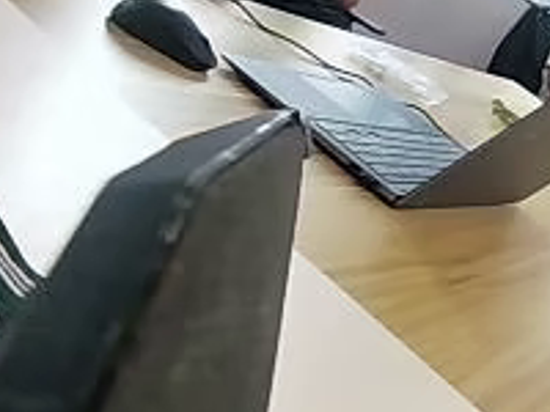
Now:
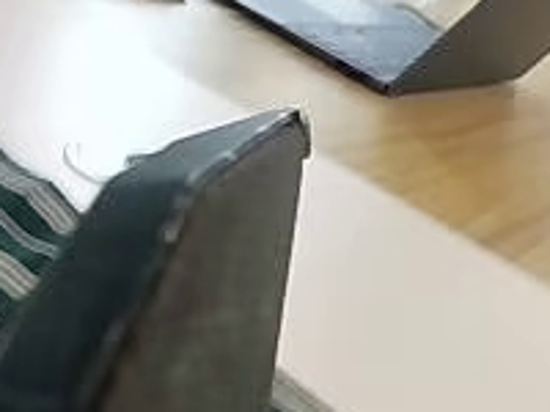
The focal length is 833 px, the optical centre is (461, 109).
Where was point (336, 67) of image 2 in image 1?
[349, 170]
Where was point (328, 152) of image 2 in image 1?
[332, 274]
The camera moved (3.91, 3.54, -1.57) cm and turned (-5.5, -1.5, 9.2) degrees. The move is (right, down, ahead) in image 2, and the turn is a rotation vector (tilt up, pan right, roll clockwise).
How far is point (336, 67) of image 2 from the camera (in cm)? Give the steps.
Match in image 1: (349, 170)
Lens distortion: small
Corrected for the turn = (349, 170) rotated by (5.5, 1.5, -9.2) degrees = (376, 105)
Disparity in x = 376 - 336 = 40 px
Pixels from centre = 376 - 461 = -85 px
Depth = (focal length * move right - pixels from centre * move ahead) / disparity = (833 * 3.91 - (-85) * (-1.57)) / 40 = (3257.03 - 133.45) / 40 = 3123.58 / 40 = 78.1 cm
